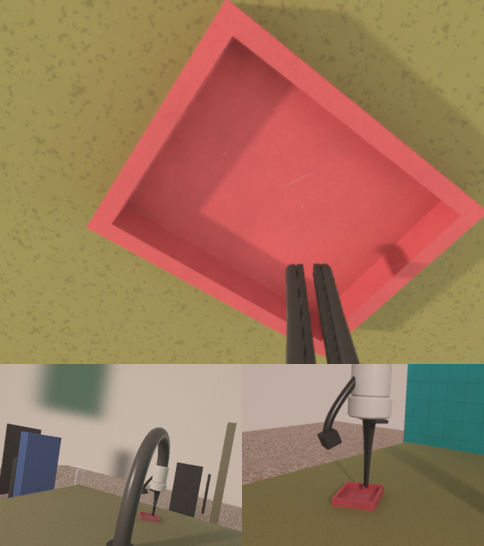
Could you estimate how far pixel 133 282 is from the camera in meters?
0.133

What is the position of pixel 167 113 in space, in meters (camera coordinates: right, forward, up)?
(-0.019, 0.090, 0.017)

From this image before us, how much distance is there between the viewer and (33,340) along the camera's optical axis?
148mm

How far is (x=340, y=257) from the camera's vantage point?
4.64 inches

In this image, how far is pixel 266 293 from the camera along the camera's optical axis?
0.123 metres

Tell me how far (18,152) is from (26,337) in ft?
0.267

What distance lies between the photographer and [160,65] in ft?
0.326

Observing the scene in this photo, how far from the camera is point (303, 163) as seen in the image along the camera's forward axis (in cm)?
10.5

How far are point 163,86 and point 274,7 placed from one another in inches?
1.49

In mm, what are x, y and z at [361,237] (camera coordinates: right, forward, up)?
(41, 114, -19)

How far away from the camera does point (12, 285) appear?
0.137 metres

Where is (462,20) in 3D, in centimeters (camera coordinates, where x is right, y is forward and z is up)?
(5.9, 8.8, 4.3)

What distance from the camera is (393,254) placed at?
0.366 feet

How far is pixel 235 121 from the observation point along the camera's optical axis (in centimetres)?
10.1

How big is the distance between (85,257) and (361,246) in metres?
0.098
